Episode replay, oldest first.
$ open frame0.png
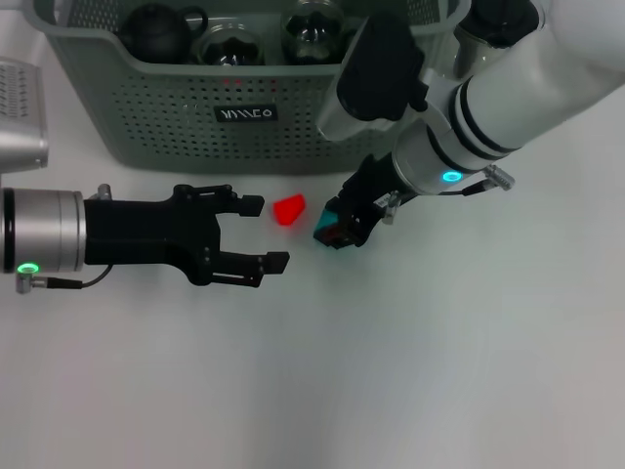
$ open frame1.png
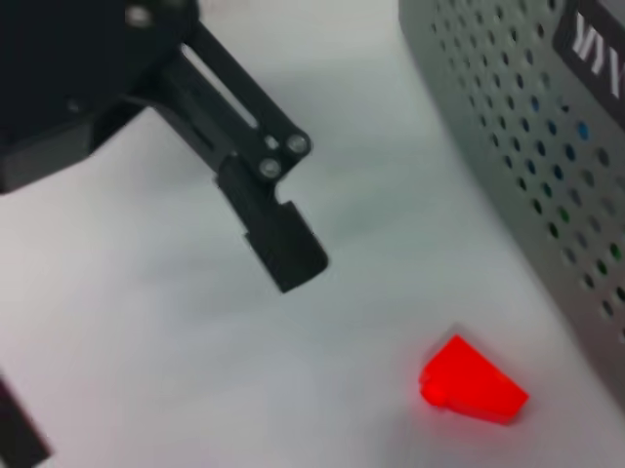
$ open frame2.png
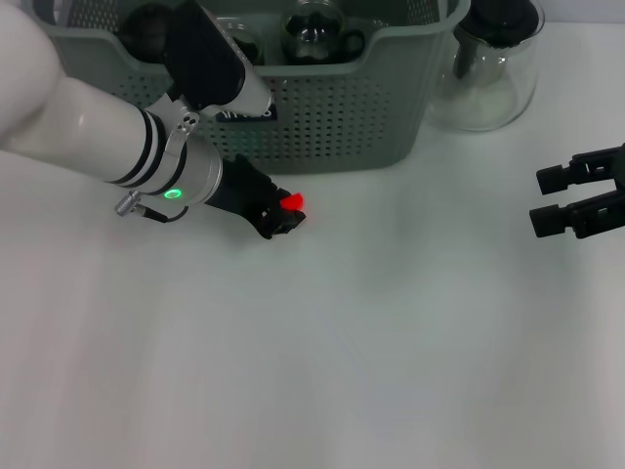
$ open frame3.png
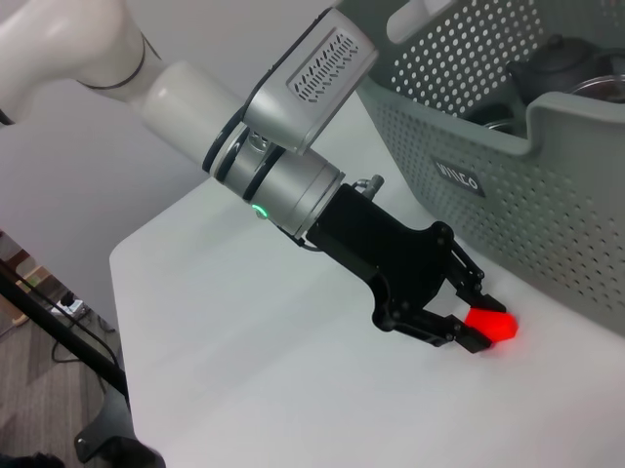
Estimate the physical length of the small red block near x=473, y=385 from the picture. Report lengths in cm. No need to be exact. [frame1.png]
about 3 centimeters
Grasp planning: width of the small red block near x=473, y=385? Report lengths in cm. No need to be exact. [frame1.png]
about 2 centimeters
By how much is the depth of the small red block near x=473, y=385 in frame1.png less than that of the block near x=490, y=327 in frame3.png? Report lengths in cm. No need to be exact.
21 centimeters
